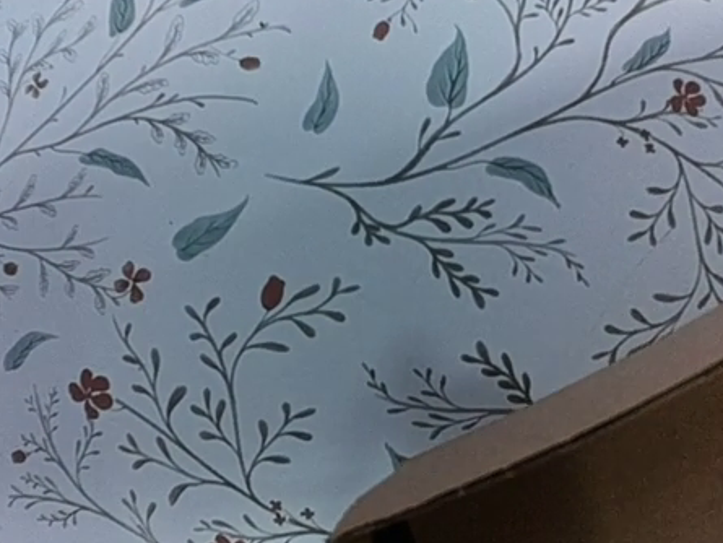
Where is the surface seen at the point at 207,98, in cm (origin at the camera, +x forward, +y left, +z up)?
(19.3, 5.7, 6.4)

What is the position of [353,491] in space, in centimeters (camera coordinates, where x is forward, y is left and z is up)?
(17.6, 0.3, -7.4)

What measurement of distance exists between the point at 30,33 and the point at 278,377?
0.19 meters

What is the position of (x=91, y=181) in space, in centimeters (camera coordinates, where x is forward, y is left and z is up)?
(19.7, 10.5, 3.4)

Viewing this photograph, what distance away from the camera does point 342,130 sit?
0.608ft

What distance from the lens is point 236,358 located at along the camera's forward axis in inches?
7.23

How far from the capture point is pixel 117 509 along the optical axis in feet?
0.61

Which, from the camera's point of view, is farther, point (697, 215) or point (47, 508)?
point (47, 508)

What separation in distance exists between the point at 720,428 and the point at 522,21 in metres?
0.15

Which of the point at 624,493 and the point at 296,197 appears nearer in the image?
the point at 624,493

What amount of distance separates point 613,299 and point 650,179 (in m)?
0.04

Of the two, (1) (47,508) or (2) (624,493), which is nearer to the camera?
(2) (624,493)

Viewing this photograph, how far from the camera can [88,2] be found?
0.20 m

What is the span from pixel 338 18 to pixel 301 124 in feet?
0.14

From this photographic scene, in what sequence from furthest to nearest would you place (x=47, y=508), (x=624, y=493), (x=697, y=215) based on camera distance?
(x=47, y=508)
(x=697, y=215)
(x=624, y=493)

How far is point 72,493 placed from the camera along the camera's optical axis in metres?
0.19

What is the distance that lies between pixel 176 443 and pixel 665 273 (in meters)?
0.18

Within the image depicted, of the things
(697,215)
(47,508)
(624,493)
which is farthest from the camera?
(47,508)

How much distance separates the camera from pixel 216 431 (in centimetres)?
18.3

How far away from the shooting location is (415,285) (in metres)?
0.18

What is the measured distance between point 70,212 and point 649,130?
0.22 m

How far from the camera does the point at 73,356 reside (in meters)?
0.19

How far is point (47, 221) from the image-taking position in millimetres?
198
